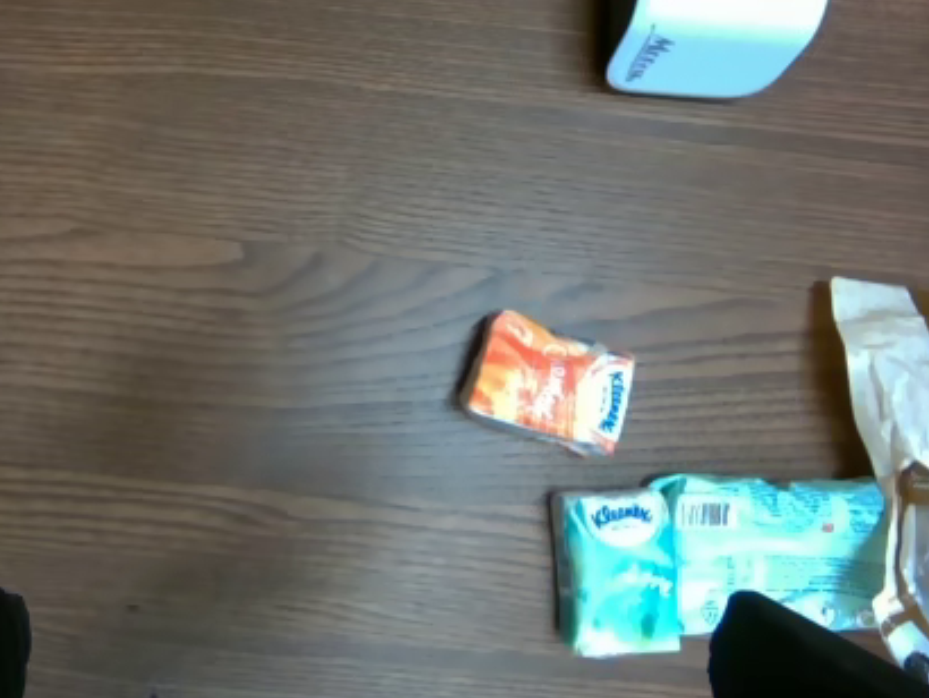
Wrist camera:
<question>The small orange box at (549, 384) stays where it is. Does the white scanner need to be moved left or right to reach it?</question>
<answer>left</answer>
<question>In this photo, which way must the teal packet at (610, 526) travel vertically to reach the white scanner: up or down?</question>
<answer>up</answer>
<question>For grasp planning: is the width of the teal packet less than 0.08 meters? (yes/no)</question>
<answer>Yes</answer>
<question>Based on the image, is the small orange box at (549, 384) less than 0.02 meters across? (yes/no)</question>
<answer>No</answer>
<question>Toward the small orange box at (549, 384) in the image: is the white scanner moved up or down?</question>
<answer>down</answer>
